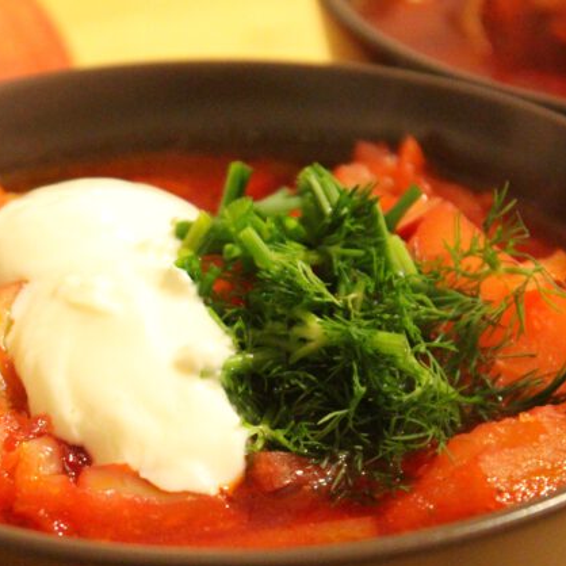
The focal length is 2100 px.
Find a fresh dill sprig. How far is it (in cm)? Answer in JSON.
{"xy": [355, 325], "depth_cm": 27.8}
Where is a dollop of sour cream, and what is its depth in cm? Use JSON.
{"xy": [114, 331], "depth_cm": 28.5}
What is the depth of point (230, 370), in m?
0.279
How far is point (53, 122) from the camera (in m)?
0.355
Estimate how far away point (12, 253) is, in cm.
30.4
